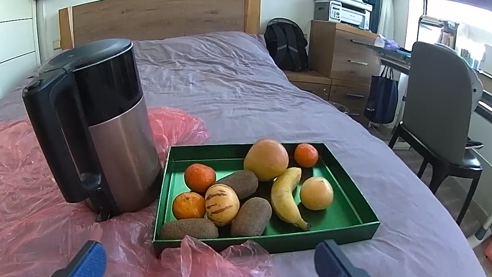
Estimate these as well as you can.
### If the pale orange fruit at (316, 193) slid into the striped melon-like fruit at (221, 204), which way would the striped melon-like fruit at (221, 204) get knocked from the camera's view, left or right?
left

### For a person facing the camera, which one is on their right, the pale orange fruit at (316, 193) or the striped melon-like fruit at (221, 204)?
the striped melon-like fruit

